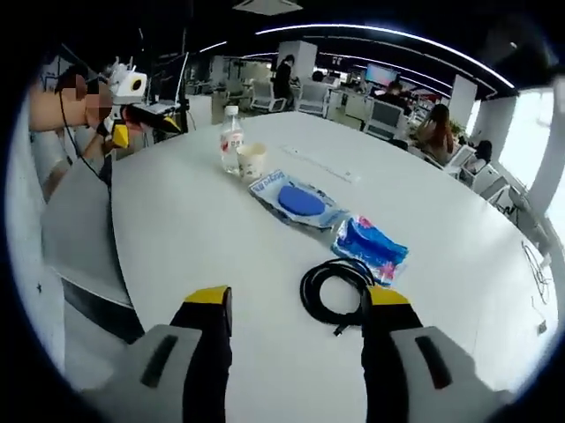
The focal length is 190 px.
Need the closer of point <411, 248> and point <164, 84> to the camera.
point <411, 248>
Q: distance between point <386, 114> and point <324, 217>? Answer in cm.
237.9
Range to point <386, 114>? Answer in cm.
204.0
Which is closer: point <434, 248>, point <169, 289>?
point <169, 289>
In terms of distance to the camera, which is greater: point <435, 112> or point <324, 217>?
point <435, 112>
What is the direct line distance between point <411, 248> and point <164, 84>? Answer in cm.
120.4
